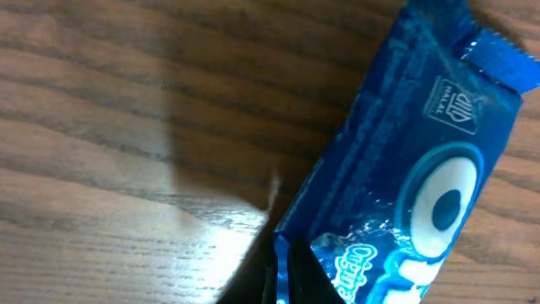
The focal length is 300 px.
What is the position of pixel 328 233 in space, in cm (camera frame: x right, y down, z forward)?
(1.7, 2.3, 8.5)

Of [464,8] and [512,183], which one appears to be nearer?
[464,8]

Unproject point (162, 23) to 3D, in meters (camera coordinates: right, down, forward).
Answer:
(-0.032, -0.038, 0.088)

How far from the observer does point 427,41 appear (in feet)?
0.253

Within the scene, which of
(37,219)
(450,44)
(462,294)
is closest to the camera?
(450,44)

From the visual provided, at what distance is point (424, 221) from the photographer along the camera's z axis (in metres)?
0.079

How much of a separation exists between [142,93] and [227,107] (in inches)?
1.05

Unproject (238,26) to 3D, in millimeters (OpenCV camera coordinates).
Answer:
(-9, -38, 90)

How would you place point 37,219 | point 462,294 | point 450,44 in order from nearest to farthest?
point 450,44 < point 37,219 < point 462,294

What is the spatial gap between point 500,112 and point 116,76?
0.374 feet

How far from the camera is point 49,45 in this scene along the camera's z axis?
88 mm

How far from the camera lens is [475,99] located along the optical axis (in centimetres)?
7.9

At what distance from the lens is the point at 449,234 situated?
81 mm

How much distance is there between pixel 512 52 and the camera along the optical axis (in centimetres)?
8.3

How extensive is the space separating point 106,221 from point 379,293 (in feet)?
0.303

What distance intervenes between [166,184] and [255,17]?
0.061 meters

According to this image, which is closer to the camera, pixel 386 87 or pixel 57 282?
pixel 386 87

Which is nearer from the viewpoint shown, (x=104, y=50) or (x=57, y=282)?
(x=104, y=50)

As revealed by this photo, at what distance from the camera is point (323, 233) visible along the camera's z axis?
8.6cm

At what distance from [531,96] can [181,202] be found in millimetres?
130

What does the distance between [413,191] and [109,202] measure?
96mm

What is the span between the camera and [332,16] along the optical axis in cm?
9.1

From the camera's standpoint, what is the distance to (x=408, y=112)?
0.256ft
